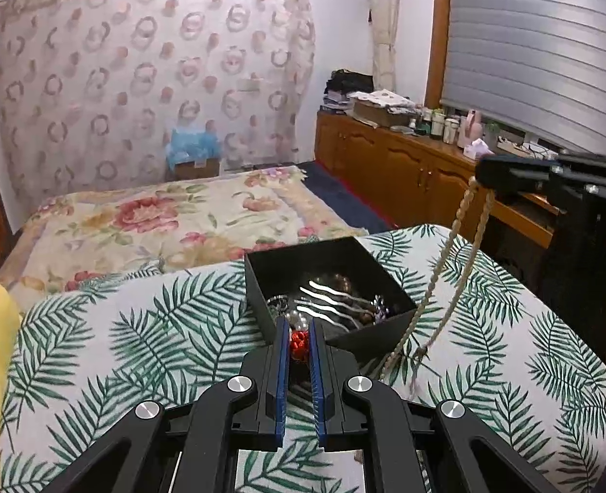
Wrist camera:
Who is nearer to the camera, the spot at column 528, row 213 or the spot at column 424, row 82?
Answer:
spot at column 528, row 213
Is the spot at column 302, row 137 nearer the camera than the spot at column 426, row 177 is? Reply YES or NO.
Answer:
NO.
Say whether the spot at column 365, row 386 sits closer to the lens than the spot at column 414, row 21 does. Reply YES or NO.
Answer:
YES.
